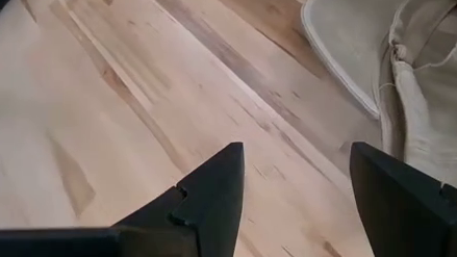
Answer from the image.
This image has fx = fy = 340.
- the tan hat at <453, 45> ahead of fingertips along the gripper's pointing direction: 14 centimetres
- horizontal and vertical gripper correction for the tan hat at <453, 45>: Right: 12 centimetres / up: 1 centimetre
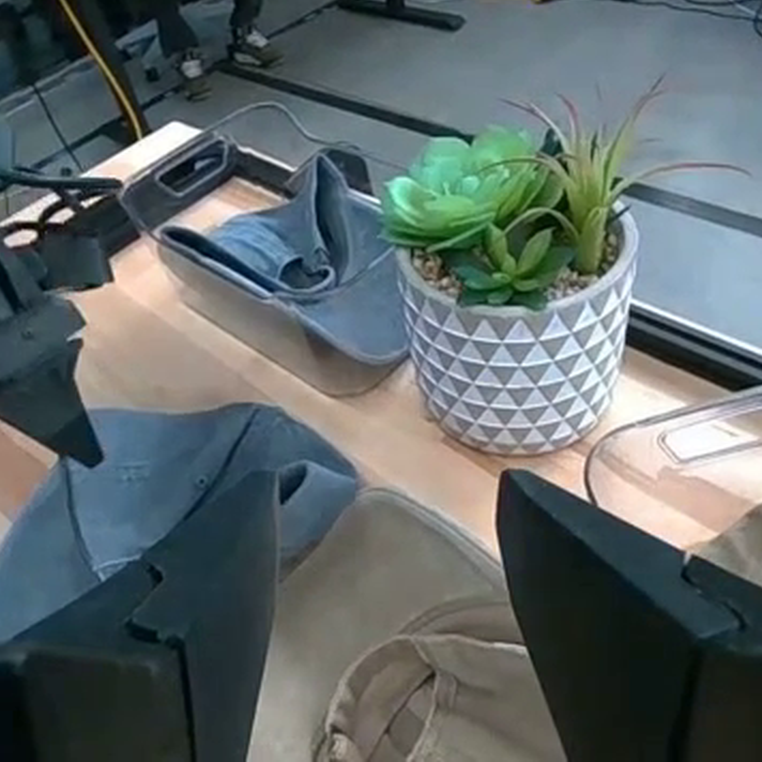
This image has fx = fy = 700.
- the tan hat at <429, 632> ahead of fingertips along the gripper's pointing direction: 17 centimetres
- horizontal and vertical gripper correction for the tan hat at <429, 632>: Right: 4 centimetres / down: 18 centimetres
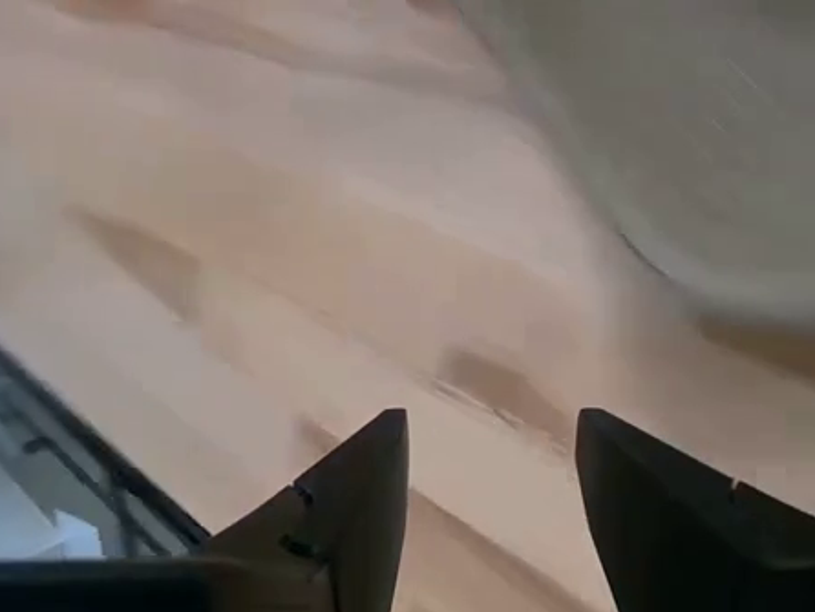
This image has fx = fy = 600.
- the hat at <801, 147> ahead of fingertips along the gripper's pointing direction: 3 centimetres
- horizontal and vertical gripper correction for the hat at <801, 147>: Right: 6 centimetres / up: 5 centimetres
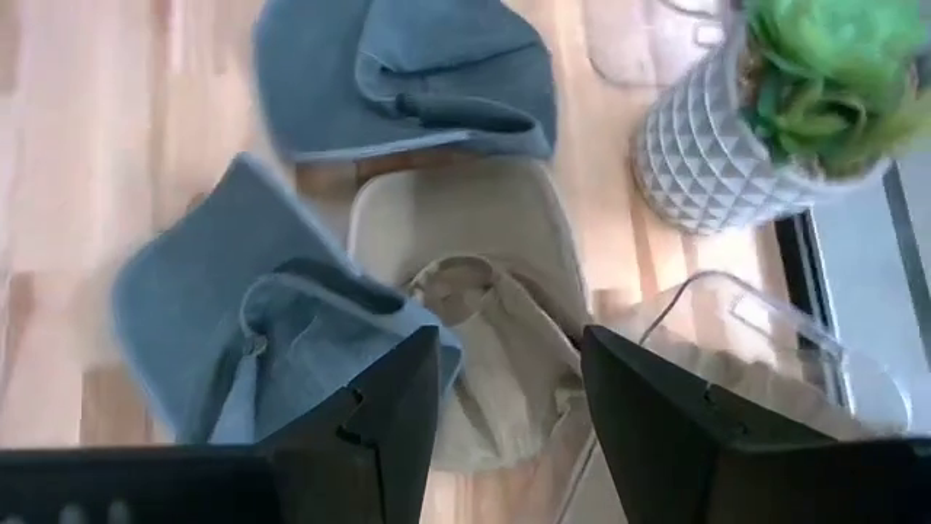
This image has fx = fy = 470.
- the potted succulent at <757, 118> ahead of fingertips along the gripper's pointing direction: 20 centimetres
- horizontal and vertical gripper correction for the potted succulent at <757, 118>: Right: 16 centimetres / up: 4 centimetres
